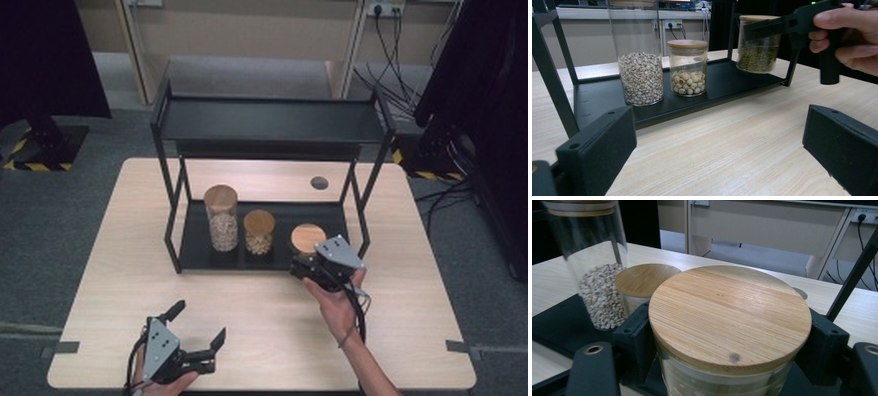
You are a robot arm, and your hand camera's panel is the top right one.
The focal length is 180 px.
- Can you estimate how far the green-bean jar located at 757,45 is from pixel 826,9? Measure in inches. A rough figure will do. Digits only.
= 4
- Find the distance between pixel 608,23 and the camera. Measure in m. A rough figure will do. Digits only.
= 1.51
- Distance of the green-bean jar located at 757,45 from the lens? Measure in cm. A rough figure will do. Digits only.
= 28
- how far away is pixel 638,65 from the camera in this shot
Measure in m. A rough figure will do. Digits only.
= 0.25
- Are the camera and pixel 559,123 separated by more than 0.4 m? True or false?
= false
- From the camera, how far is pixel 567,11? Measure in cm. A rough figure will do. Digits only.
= 132
